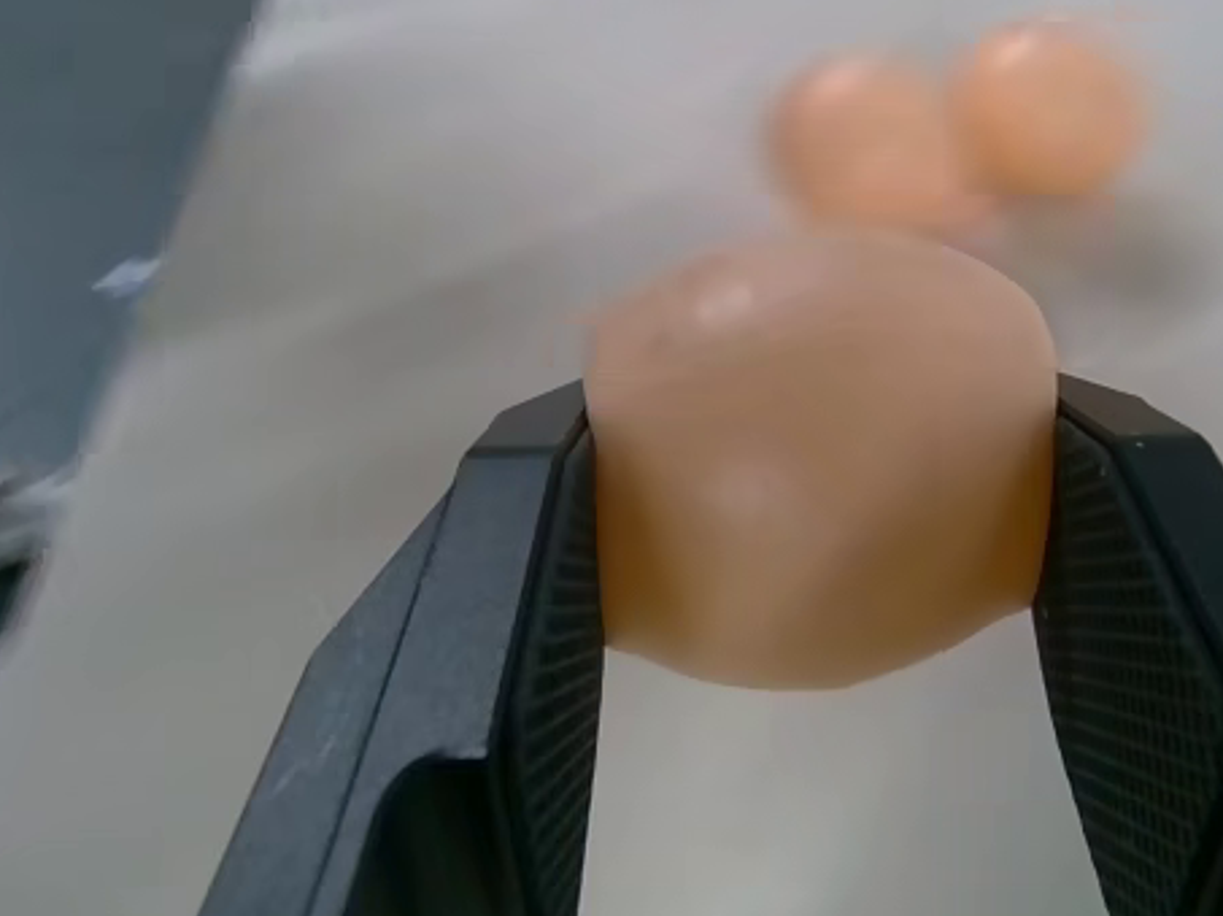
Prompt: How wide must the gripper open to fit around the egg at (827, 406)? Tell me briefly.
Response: Width-wise, the egg at (827, 406) comes in at 1.4 inches.

